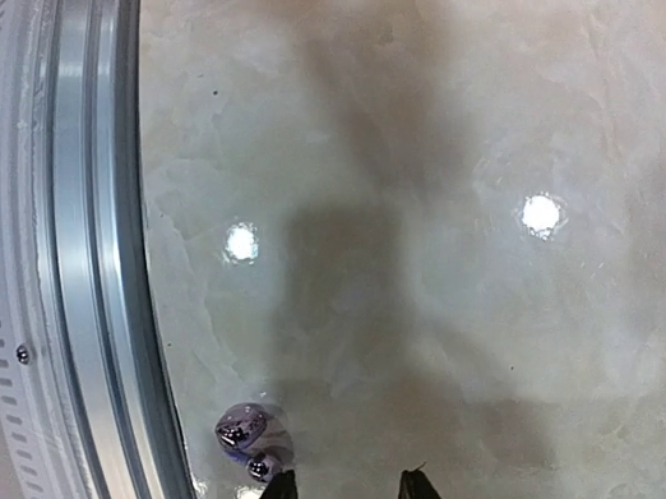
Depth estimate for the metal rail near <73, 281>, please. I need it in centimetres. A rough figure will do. Depth: 17 cm.
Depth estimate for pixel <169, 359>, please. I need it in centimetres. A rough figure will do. Depth: 16 cm.
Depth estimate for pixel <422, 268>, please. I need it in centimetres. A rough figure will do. Depth: 13 cm.
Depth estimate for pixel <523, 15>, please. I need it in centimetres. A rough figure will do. Depth: 12 cm.
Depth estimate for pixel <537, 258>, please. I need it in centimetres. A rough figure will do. Depth: 12 cm.
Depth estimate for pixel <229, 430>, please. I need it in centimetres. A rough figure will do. Depth: 15 cm.
